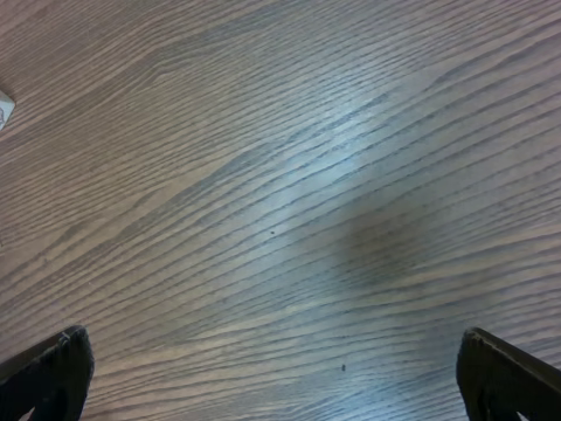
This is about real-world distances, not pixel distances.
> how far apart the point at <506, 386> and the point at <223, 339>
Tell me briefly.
Around 0.243 metres.
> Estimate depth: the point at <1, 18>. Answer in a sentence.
That's 0.316 metres.
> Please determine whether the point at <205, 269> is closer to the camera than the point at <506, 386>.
No
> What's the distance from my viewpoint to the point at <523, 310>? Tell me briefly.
Maybe 0.251 metres.
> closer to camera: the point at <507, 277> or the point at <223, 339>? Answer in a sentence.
The point at <507, 277> is in front.
